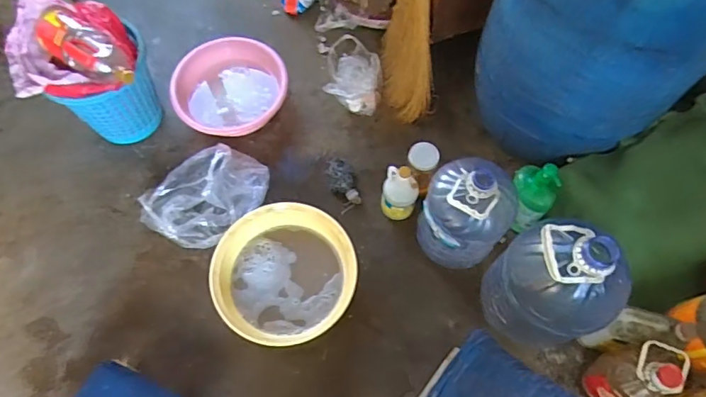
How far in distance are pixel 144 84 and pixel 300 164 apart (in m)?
0.450

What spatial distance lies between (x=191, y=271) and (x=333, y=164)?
17.57 inches

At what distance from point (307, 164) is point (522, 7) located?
655mm

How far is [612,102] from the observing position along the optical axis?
993mm

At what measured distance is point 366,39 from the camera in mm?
1454

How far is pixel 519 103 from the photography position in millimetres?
1123

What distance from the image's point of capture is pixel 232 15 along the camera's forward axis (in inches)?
61.34

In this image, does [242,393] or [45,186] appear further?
[45,186]

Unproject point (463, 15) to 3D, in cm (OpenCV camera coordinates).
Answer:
(29.0, -47.9, 129.4)

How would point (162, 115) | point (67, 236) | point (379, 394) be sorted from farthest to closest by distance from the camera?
point (162, 115) > point (67, 236) > point (379, 394)

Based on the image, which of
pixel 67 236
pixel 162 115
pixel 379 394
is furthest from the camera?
pixel 162 115

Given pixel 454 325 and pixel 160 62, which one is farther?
pixel 160 62

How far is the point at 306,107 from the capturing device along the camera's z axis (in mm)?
1425

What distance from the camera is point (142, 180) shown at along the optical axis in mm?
1333

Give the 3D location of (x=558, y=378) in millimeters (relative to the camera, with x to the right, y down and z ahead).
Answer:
(473, 415, 1139)

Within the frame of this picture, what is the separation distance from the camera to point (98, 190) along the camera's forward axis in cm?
131.8

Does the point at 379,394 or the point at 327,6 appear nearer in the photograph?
the point at 379,394

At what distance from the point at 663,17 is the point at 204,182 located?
1041 millimetres

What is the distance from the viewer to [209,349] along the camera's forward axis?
3.877 feet

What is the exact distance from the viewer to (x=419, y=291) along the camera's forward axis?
123.1 centimetres

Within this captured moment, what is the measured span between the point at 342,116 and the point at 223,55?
0.361 m

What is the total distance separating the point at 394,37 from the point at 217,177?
61.8cm

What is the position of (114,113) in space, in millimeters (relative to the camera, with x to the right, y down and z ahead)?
(-603, -216, 1250)
